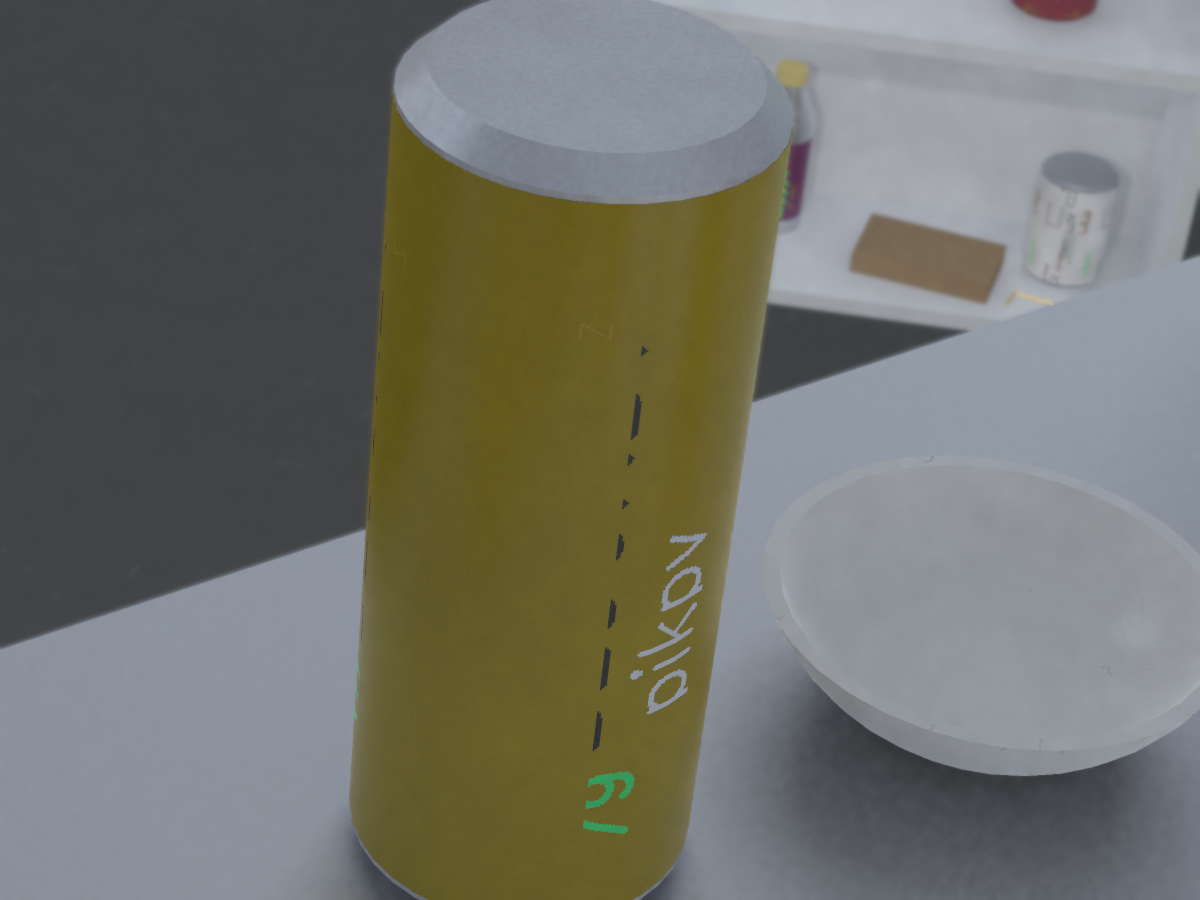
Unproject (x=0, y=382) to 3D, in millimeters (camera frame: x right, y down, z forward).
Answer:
(-513, -58, 2541)

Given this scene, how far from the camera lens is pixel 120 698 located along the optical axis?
1.583 ft

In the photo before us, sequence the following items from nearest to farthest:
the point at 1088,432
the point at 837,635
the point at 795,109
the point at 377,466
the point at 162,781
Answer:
the point at 377,466
the point at 162,781
the point at 837,635
the point at 1088,432
the point at 795,109

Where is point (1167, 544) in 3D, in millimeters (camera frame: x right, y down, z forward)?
(97, 16, 510)

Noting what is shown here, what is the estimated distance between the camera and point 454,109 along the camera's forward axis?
1.240ft

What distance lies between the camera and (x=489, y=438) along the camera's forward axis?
39.4 centimetres

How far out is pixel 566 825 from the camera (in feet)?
1.42

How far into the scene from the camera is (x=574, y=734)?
16.60 inches

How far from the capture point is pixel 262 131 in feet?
9.64

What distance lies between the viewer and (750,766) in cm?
48.4

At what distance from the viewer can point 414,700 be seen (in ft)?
1.40

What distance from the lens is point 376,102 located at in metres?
3.01

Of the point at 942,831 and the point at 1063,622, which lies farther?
the point at 1063,622

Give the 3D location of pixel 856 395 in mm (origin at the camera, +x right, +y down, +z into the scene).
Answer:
(50, -11, 577)

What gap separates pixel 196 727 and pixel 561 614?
3.73 inches

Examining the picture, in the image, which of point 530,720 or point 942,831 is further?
point 942,831

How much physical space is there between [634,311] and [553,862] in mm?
96

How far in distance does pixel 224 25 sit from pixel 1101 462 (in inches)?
103.72

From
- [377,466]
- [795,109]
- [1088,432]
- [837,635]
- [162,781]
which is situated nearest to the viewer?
[377,466]

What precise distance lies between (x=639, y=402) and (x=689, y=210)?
29 millimetres

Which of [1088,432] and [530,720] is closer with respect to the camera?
[530,720]

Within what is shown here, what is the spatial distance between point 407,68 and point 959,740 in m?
0.14
